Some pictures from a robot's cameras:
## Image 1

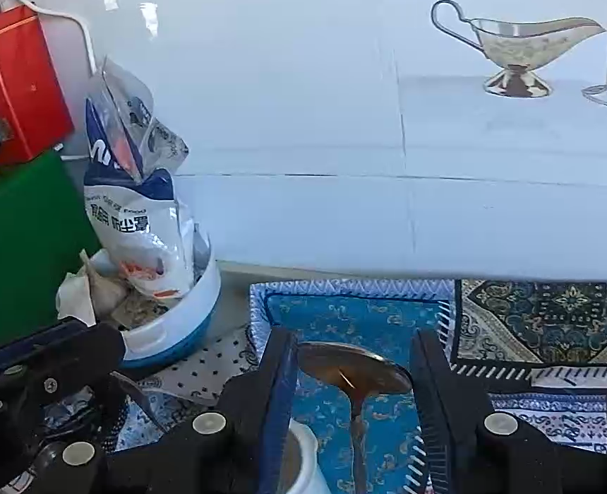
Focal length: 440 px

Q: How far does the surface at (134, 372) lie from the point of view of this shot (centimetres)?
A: 42.7cm.
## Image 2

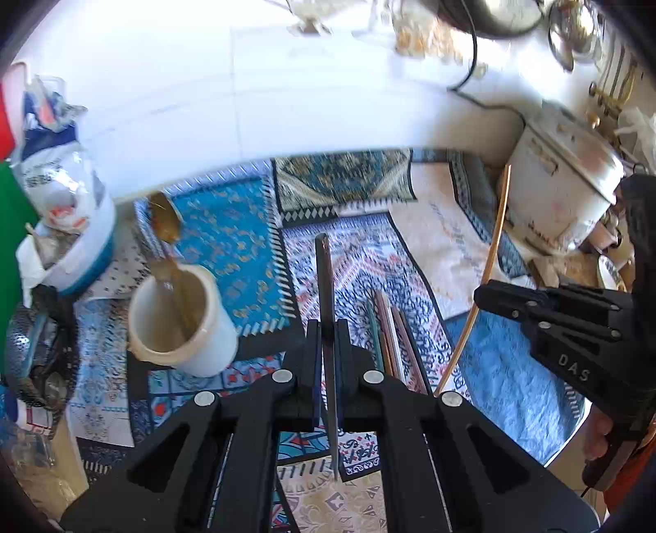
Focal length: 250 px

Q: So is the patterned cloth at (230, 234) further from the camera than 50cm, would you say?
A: No.
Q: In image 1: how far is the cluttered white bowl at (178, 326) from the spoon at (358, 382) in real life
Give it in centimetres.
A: 34.8cm.
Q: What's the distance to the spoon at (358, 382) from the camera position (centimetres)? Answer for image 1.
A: 11.5cm.
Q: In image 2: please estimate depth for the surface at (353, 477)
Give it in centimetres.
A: 18.3cm.
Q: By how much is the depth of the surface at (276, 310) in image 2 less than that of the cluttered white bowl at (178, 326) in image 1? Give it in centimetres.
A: 14.6cm.
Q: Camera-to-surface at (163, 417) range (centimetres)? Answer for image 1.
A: 43.5cm.
